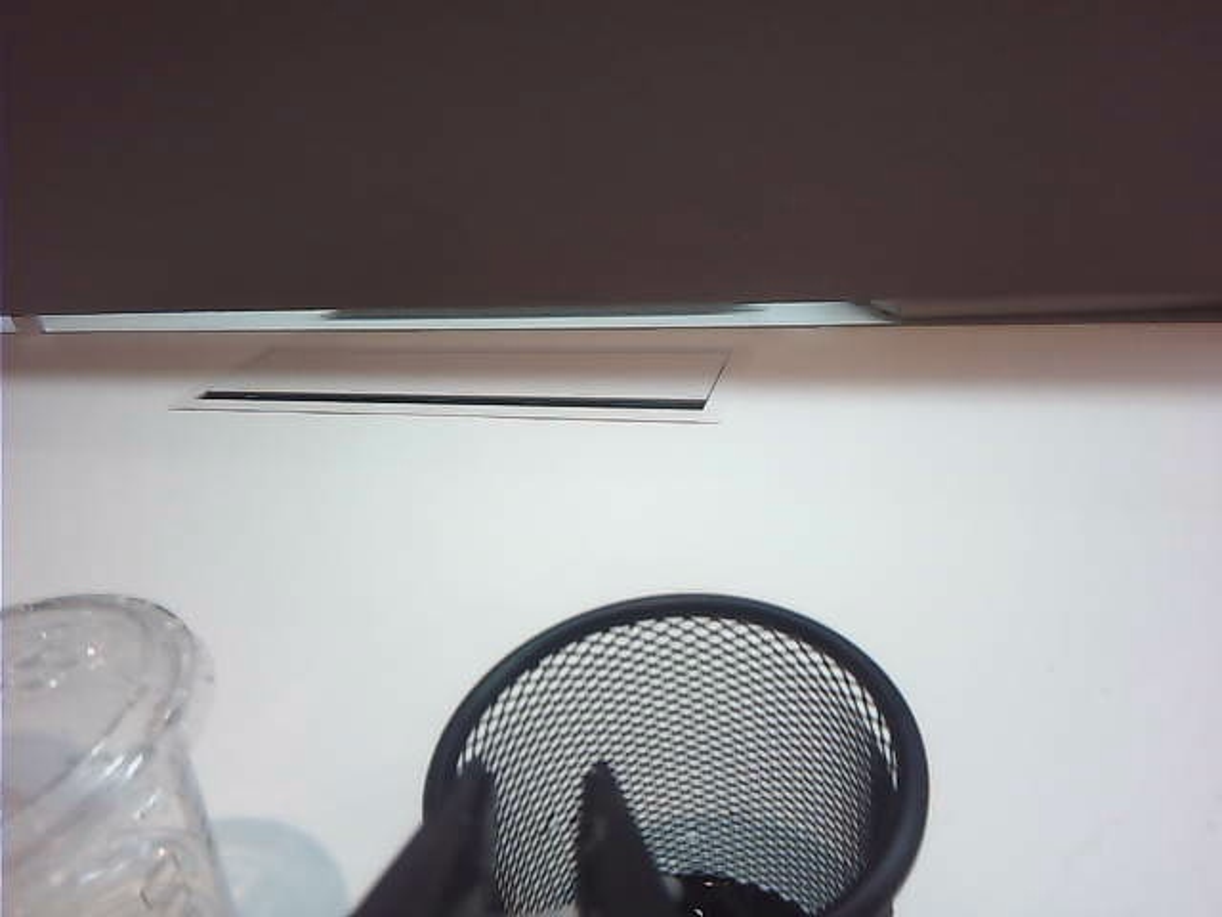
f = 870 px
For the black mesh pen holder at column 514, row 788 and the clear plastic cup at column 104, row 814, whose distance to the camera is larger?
the black mesh pen holder
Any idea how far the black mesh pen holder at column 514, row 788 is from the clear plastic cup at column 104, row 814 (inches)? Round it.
3 inches
